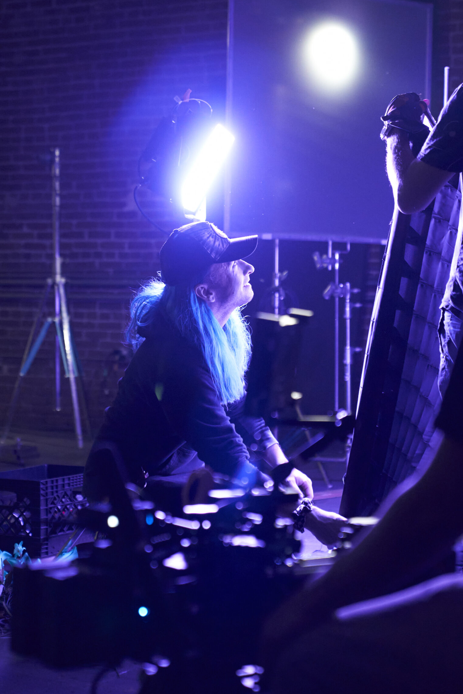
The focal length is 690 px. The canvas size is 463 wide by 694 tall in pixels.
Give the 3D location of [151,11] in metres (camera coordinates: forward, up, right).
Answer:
(5.09, 2.50, -0.59)

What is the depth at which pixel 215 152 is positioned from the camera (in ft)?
9.57

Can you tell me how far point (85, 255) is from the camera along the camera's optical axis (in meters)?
5.30

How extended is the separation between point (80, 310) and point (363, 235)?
246 cm

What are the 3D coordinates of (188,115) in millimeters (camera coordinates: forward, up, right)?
(2916, 982, -182)

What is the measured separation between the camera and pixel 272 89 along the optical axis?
3410 mm

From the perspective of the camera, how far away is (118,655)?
0.77m

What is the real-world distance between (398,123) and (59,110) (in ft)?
14.1

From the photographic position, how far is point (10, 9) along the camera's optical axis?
5.42 meters

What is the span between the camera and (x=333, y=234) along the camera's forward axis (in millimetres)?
3760

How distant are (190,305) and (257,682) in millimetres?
1041

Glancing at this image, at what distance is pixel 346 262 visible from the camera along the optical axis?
477 centimetres

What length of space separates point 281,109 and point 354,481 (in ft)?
7.83

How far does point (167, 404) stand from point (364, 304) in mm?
3442

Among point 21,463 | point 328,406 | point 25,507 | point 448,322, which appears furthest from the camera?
point 328,406

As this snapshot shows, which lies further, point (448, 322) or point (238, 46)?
point (238, 46)

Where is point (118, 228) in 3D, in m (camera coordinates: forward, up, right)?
(5.23, 0.90, -0.86)

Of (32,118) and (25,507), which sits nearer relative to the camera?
(25,507)

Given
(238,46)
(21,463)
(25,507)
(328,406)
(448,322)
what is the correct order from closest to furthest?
1. (448,322)
2. (25,507)
3. (238,46)
4. (21,463)
5. (328,406)

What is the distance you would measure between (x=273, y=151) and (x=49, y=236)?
2543mm

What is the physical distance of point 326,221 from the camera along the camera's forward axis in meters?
3.73

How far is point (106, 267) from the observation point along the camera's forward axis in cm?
525

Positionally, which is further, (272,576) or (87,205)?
(87,205)
